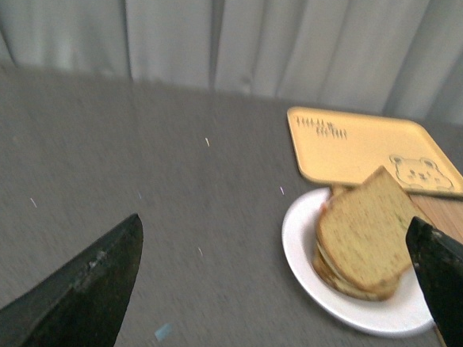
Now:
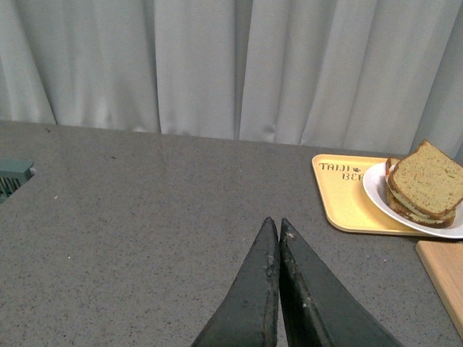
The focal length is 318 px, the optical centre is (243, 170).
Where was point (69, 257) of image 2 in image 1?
[32, 199]
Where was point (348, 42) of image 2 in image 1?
out of view
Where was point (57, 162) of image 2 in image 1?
[16, 103]
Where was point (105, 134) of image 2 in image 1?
[70, 75]
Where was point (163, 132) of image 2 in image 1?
[134, 77]
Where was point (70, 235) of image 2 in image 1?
[33, 178]
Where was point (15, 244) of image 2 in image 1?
out of view
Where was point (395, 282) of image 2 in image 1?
hidden
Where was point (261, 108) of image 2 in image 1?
[238, 56]
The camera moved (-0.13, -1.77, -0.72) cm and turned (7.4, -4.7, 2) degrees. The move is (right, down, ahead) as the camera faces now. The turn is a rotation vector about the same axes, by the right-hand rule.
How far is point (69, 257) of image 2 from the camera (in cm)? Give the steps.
Match in image 1: (32, 199)
Lens distortion: small
Corrected for the turn = (32, 199) rotated by (-7.4, 4.7, -2) degrees = (66, 245)
Shift in y = 245 - 257 = -12 px
Pixels from centre = 245 - 170 = 75 px
Depth = (focal length × move down - pixels from centre × move ahead) / shift = (318 × (-1.77) - 75 × (-0.72)) / (-12) = (-562.86 - (-54)) / (-12) = -508.86 / (-12) = 42.4 cm
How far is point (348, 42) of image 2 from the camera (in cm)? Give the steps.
Match in image 1: out of view, so can't triangulate
Depth by eye ≈ 59.4 cm
